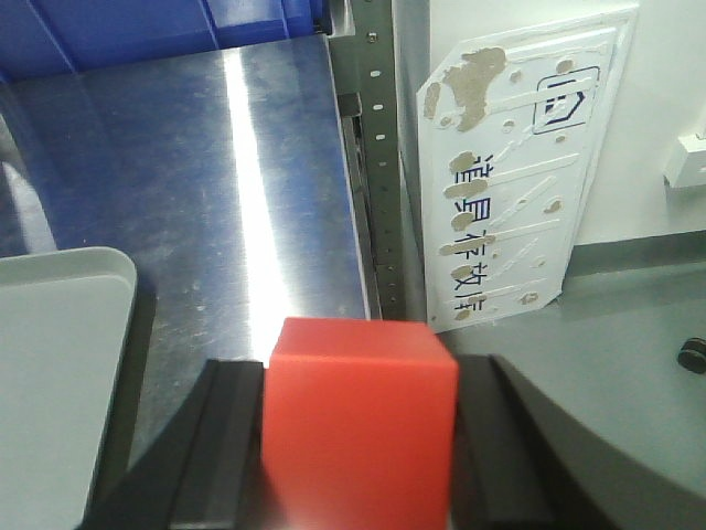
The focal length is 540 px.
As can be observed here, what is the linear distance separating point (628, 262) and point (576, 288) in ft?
0.39

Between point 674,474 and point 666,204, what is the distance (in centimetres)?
48.7

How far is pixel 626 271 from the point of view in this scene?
121.3 cm

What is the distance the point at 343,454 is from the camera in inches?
3.56

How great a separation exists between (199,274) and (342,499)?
0.27m

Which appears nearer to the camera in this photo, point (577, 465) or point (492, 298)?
point (577, 465)

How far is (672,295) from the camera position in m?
1.16

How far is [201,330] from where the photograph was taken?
1.024 feet

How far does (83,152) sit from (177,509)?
420 mm

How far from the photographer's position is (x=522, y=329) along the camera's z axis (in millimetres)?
1167

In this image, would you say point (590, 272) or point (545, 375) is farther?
point (590, 272)

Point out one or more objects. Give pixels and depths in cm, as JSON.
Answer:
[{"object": "red block", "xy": [359, 410], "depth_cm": 9.0}, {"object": "steel desk", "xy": [222, 188], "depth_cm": 38.8}, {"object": "grey tray", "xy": [55, 332], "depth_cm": 31.6}]

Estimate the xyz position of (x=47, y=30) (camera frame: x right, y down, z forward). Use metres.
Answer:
(-0.261, -0.186, 0.479)

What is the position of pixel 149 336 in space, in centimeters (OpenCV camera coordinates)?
(-11.4, 5.2, 31.3)

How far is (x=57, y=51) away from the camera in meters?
0.50

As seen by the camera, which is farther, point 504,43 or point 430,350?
point 504,43

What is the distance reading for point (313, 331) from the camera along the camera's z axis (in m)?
0.11

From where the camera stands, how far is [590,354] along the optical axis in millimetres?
1109
